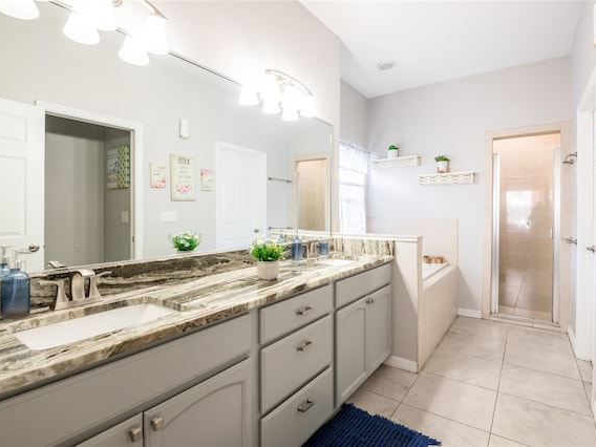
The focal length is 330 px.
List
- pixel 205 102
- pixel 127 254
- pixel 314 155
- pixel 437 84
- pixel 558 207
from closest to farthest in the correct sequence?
pixel 127 254, pixel 205 102, pixel 314 155, pixel 558 207, pixel 437 84

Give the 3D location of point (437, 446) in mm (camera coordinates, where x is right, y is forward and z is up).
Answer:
(713, 1682, -1143)

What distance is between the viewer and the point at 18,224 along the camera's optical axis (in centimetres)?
114

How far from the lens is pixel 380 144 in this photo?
14.5ft

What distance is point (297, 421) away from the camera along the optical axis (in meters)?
1.51

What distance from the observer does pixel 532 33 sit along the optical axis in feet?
9.73

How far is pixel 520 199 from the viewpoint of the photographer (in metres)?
4.39

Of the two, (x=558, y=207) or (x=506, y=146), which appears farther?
(x=506, y=146)

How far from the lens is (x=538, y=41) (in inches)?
122

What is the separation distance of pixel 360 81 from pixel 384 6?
1.41 m

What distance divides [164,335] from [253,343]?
0.43 m

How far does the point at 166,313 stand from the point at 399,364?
196 cm

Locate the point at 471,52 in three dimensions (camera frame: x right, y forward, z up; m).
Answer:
(1.77, 3.33, 1.73)

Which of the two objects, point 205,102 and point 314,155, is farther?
point 314,155

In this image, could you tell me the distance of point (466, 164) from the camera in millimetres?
3837

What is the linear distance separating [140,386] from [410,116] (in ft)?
13.8

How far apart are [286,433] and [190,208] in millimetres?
1151

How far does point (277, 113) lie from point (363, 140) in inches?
91.1

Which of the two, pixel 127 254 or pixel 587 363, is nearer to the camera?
pixel 127 254

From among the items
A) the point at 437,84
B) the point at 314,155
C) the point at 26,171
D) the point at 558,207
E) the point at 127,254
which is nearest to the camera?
the point at 26,171

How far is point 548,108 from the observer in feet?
11.2

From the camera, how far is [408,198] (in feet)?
13.8

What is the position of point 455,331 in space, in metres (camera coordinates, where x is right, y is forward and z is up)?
(1.62, 3.36, -1.10)
